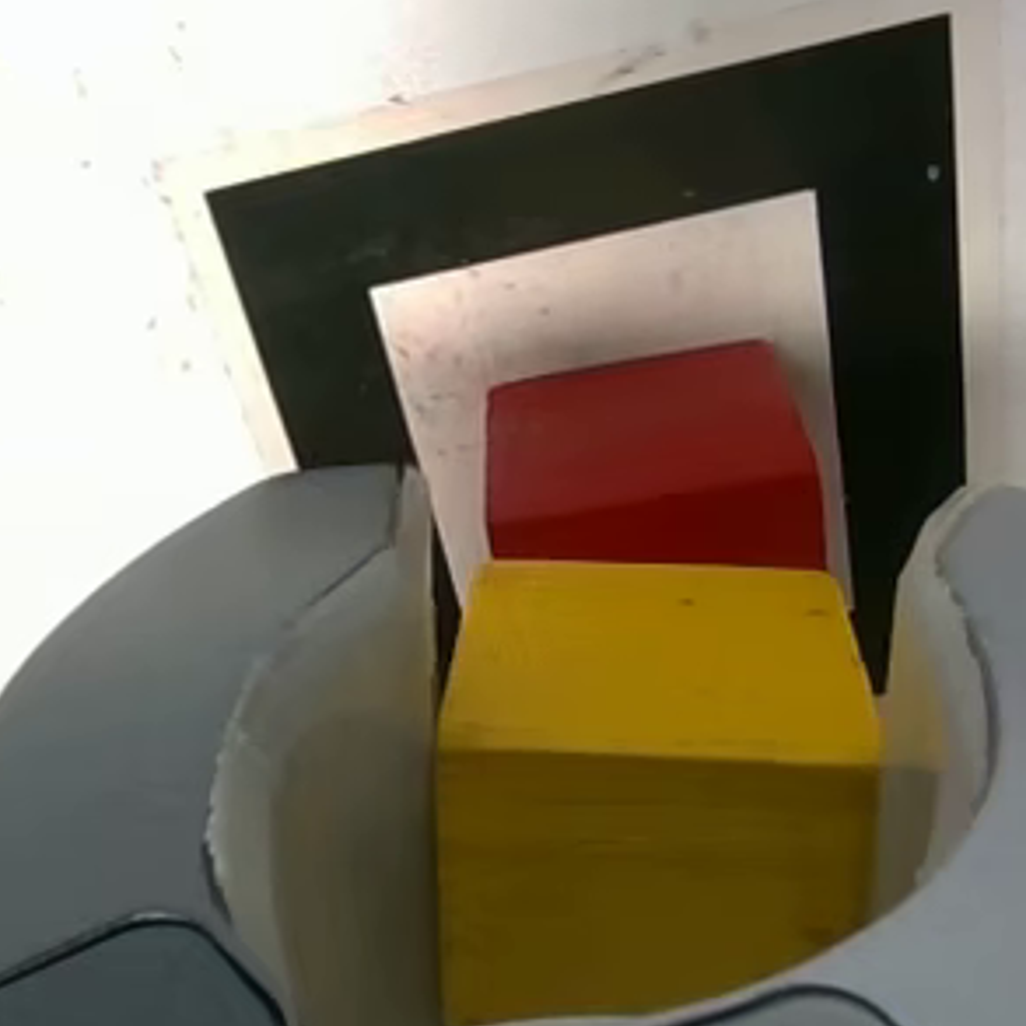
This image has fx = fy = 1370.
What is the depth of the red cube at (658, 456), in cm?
17.2
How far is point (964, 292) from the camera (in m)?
0.187
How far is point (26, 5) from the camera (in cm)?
17.1
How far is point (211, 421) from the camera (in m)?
0.203
